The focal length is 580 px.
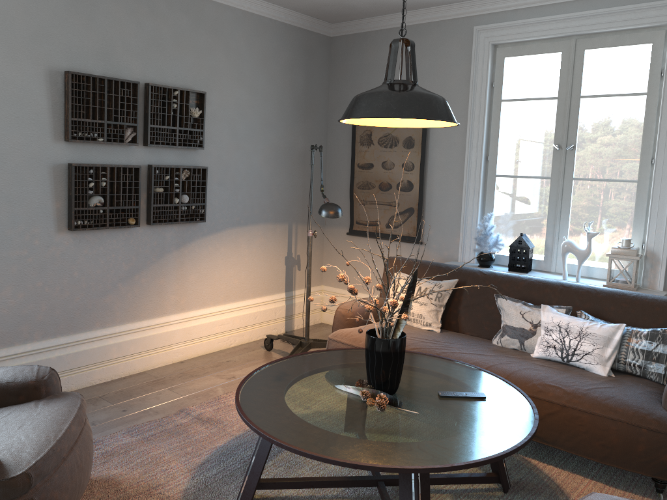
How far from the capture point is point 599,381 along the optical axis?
9.67 feet

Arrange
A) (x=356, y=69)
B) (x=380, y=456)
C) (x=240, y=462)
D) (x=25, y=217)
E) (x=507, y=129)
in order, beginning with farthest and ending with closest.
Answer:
1. (x=356, y=69)
2. (x=507, y=129)
3. (x=25, y=217)
4. (x=240, y=462)
5. (x=380, y=456)

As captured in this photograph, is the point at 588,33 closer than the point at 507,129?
Yes

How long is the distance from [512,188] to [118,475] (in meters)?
3.22

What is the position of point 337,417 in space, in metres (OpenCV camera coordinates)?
(0.01, 0.68, 2.30)

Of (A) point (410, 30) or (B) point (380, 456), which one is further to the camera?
(A) point (410, 30)

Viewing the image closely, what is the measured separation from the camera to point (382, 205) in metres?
4.99

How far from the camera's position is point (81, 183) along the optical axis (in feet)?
11.8

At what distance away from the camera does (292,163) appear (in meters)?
5.04

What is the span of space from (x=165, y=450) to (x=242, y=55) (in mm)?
2967

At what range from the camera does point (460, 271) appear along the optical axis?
13.0 feet

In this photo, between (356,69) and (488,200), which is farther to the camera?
(356,69)

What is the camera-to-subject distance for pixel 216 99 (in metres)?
4.35

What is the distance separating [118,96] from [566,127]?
301 cm

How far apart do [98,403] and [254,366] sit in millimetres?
1133

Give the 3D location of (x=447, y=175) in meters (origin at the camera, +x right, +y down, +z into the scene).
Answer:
(0.91, -0.56, 4.60)

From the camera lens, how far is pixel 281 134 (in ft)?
16.1

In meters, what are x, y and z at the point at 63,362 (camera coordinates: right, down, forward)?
(-1.69, 0.73, 3.62)

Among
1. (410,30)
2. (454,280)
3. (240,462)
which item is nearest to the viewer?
(240,462)

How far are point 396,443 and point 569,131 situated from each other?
282 centimetres

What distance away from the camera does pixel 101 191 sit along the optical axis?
12.2 ft

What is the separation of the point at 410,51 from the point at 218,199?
2.44 meters

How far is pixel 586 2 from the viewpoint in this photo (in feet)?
12.6
